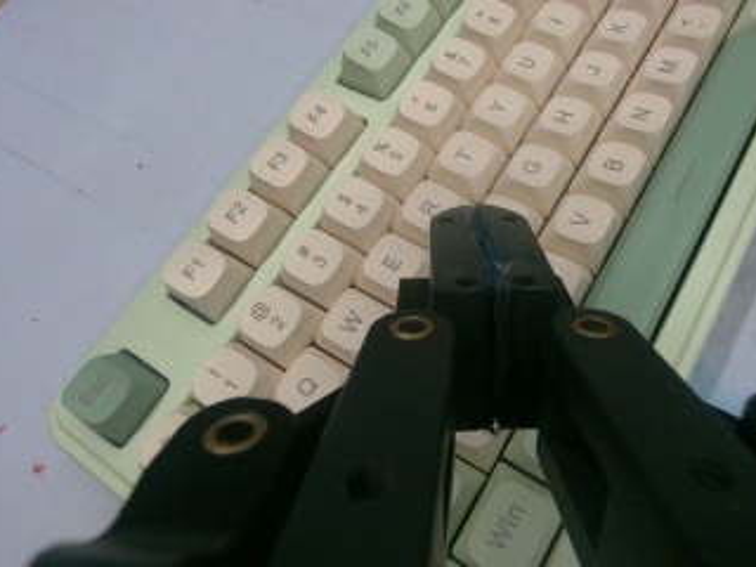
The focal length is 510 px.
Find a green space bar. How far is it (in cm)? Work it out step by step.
Pixel: (657, 242)
Endpoints: (661, 162), (721, 191)
Size in pixels = sqrt((721 - 661)**2 + (191 - 162)**2) = 67 px
Physical size ~ 1.7 cm
Distance from the camera = focal length * physical size / size in pixels = 510 * 1.7 / 67 = 12.9 cm
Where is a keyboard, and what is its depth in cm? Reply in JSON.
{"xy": [601, 114], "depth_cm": 14.8}
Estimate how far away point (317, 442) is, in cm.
6.9
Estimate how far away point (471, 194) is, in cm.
14.4
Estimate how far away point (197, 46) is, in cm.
24.0
